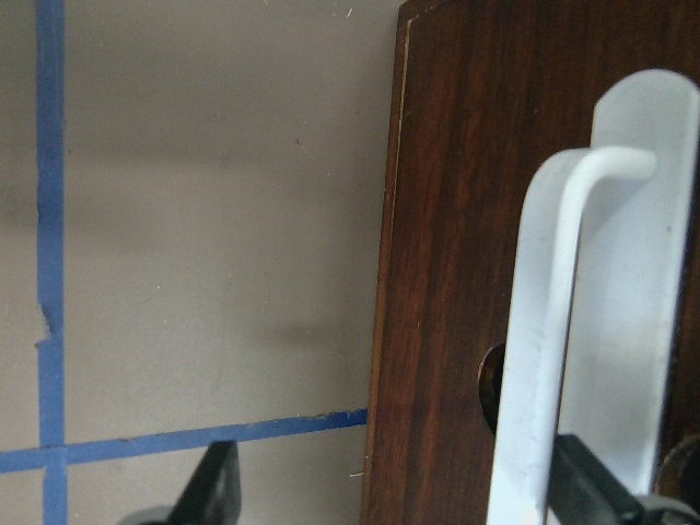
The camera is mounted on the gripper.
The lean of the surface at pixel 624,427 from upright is 6°.
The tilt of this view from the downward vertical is 26°.
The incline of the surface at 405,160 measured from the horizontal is 88°.
